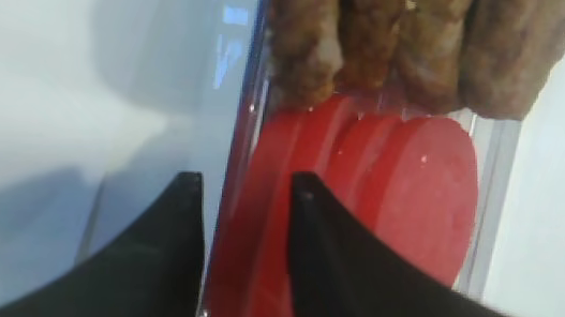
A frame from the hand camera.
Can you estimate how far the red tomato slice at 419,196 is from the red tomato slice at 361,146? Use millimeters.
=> Looks like 40 millimeters.
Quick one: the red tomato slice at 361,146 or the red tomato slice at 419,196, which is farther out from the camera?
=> the red tomato slice at 419,196
